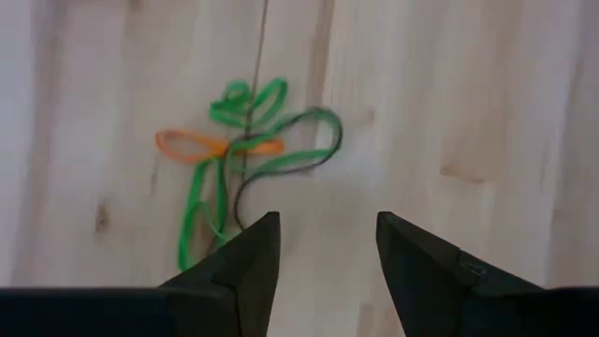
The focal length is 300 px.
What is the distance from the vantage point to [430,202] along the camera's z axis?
0.683 ft

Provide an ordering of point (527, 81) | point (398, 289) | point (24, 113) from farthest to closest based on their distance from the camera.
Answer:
point (527, 81)
point (24, 113)
point (398, 289)

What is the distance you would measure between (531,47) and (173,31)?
0.814 ft

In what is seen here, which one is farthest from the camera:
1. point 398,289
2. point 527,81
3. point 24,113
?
point 527,81

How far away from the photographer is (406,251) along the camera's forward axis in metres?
0.08

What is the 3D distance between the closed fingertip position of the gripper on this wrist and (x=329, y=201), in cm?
9.2

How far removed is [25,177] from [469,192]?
0.29 metres

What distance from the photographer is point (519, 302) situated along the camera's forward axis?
4.5 cm

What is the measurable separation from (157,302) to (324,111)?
178 mm

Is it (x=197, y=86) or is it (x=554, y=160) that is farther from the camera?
(x=554, y=160)

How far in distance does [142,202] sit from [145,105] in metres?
0.06

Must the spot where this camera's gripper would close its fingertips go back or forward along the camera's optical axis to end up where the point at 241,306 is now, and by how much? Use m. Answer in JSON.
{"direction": "back", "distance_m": 0.049}

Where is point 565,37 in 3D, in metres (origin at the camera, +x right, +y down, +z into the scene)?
(0.192, -0.097, 0.219)

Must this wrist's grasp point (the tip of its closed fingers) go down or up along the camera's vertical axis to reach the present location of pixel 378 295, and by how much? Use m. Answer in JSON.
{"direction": "down", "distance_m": 0.065}

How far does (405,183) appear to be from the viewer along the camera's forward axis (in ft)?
0.68

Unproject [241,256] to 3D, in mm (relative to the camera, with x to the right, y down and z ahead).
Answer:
(-14, 20, 71)

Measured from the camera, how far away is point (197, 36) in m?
0.19

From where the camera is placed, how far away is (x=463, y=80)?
211 millimetres

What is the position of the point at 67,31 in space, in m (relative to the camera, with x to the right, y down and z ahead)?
(-0.145, -0.087, 0.185)

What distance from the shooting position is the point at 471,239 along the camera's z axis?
21.1cm

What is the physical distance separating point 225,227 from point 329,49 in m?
0.14

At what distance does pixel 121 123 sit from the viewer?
0.619ft

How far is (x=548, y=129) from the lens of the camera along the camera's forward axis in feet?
0.71

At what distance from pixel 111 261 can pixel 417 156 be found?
0.21 m

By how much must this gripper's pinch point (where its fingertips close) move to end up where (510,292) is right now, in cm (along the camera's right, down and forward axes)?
(2.6, 0.2, -5.8)
